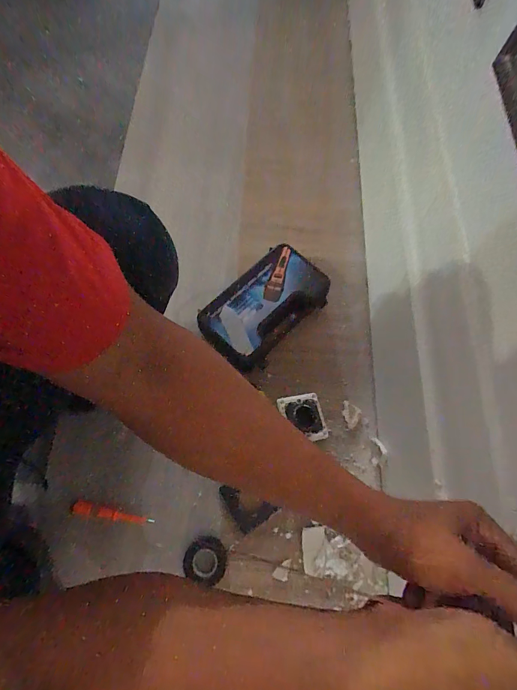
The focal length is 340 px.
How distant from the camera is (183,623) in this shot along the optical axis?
0.812 ft

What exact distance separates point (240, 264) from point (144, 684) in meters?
0.892

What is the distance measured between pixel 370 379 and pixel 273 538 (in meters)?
0.324

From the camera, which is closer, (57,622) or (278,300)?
(57,622)

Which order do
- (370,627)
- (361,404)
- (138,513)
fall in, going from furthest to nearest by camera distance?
(361,404)
(138,513)
(370,627)

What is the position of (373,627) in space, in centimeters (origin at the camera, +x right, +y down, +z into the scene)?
(7.5, 18.3, 22.2)

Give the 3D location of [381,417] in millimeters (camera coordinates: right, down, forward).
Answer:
(219, 128, 607)

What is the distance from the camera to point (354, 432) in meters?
0.617

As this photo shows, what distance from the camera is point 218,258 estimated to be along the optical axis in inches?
39.60

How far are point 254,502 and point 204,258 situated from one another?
71.1 cm

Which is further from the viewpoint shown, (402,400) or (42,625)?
(402,400)

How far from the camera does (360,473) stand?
58.8 centimetres

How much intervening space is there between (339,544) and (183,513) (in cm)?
25.9

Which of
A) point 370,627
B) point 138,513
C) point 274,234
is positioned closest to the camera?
point 370,627

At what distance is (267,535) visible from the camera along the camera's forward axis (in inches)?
22.16

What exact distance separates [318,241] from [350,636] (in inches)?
28.88

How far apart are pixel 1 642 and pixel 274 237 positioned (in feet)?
2.681

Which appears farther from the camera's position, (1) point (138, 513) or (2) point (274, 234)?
(2) point (274, 234)

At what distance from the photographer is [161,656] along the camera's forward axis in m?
0.237

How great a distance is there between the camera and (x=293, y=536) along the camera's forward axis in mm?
564

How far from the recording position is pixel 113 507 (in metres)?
0.555

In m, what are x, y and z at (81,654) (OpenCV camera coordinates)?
(-0.120, 0.210, 0.232)

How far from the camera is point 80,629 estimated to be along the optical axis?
9.52 inches
